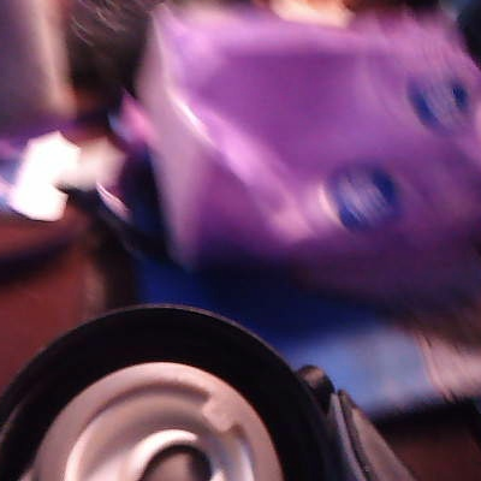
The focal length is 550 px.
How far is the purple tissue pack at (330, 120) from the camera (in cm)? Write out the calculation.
Physical span ~ 10.5 cm
Endpoints: (325, 287), (333, 28)
Span in the image = sqrt((333 - 325)**2 + (287 - 28)**2) = 259 px
Distance from the camera = focal length * physical span / span in the image = 550 * 10.5 / 259 = 22.3 cm
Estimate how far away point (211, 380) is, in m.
0.105
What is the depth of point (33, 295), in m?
0.238
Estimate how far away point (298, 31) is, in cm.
21.3
